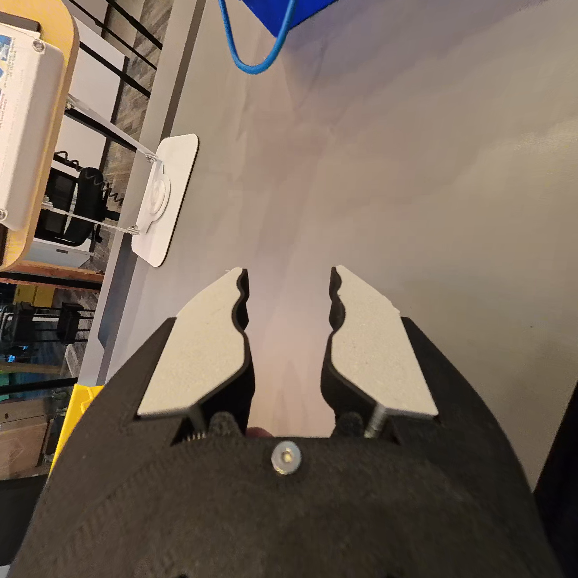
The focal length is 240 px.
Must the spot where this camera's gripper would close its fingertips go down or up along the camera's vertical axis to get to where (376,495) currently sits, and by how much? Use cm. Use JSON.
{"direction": "down", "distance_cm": 4.8}

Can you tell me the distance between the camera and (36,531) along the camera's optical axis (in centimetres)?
4.3

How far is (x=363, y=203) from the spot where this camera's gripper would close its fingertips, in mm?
97

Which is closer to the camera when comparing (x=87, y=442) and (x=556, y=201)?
(x=87, y=442)

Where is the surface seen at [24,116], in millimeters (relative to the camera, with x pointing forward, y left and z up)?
(270, 294, 192)

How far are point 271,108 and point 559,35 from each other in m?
0.23

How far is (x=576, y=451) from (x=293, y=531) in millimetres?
151

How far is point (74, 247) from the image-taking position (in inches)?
128.14

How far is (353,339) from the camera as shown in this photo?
81mm

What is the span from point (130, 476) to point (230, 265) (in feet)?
0.83

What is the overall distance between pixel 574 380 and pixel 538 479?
51 millimetres

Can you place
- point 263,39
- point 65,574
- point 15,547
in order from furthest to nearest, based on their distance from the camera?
point 15,547 → point 263,39 → point 65,574

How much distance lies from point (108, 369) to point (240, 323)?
1.782ft

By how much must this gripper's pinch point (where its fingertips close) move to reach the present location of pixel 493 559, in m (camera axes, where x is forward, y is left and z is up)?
(-0.105, -0.031, -0.052)

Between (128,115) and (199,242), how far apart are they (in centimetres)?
423.3

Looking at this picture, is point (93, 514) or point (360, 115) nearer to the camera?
point (93, 514)

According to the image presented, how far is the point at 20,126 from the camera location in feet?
0.89

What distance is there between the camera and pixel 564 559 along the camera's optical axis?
4.26 inches

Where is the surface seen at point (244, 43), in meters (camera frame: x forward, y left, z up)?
(0.339, 0.062, 0.343)

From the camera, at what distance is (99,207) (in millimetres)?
1667

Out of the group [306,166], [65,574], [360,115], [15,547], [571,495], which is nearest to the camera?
[65,574]

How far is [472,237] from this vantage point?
14.6 centimetres

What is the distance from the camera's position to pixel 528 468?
11.8 centimetres

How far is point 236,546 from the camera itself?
0.04 meters

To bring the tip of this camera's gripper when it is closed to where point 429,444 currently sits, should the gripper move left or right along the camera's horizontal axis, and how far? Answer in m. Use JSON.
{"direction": "right", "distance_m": 0.031}

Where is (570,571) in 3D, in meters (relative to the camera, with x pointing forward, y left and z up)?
(0.107, -0.124, -0.124)

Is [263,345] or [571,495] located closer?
[571,495]
